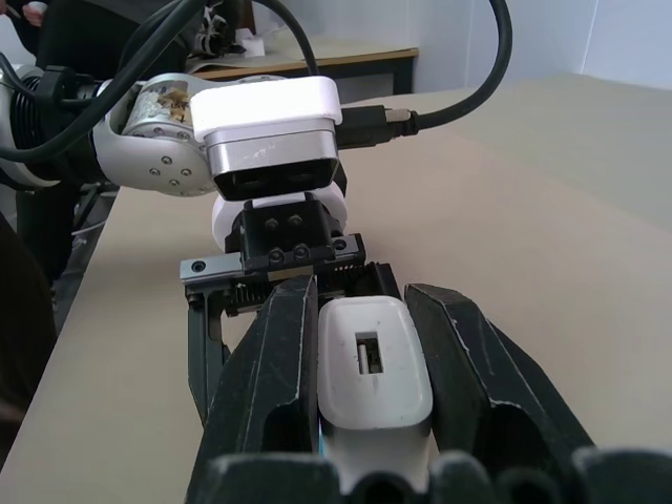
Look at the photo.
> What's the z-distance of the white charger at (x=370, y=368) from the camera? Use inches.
3.2
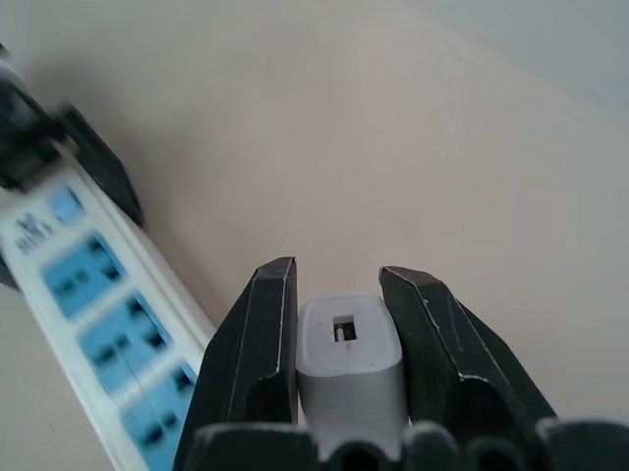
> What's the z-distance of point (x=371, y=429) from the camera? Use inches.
3.0
